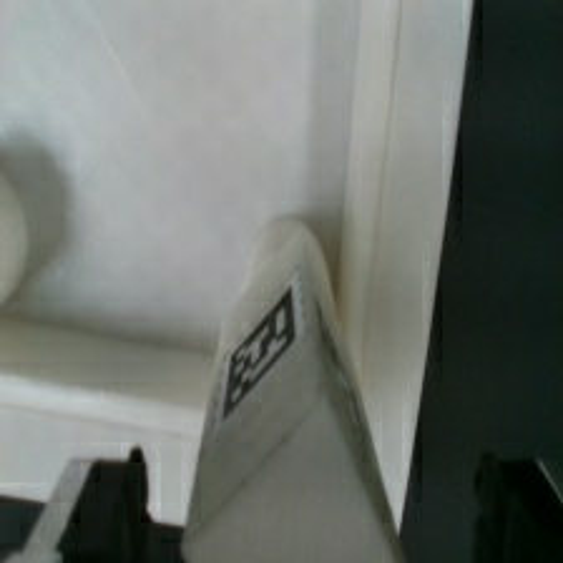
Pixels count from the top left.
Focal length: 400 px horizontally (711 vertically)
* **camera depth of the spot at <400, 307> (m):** 0.128
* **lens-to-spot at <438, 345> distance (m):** 0.163
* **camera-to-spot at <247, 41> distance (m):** 0.138
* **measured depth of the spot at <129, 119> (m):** 0.141
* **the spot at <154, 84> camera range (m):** 0.139
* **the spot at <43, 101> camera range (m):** 0.139
